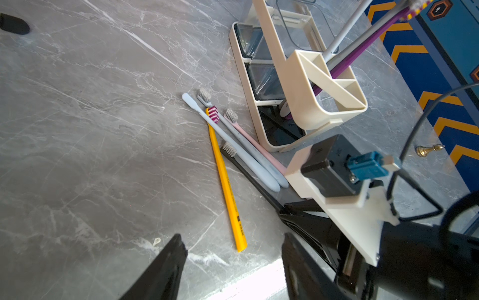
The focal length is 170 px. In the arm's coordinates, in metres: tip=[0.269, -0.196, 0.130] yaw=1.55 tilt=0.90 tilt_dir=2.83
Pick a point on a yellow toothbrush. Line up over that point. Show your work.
Yellow toothbrush: pixel (225, 182)
Going straight down, the gripper lands at: (200, 229)
Offset right in the image ≈ 0.027 m
Offset up in the image ≈ 0.053 m
Image right, in the arm's axes = (cos(yaw), sin(yaw)) = (cos(1.55), sin(1.55)) = (0.021, 1.000)
Image up, in the arm's axes = (-sin(yaw), cos(yaw)) = (-1.000, 0.021)
Move = offset right · image right + offset up · image up = 0.027 · (0.021, 1.000) + 0.053 · (-1.000, 0.021) = (-0.052, 0.028) m
New position = tip + move = (0.269, -0.196) + (-0.052, 0.028) = (0.217, -0.168) m
Distance to move = √((-0.052)² + 0.028²) = 0.059 m
Lined up before the move (within 0.02 m)? 0.059 ≥ 0.02, so no
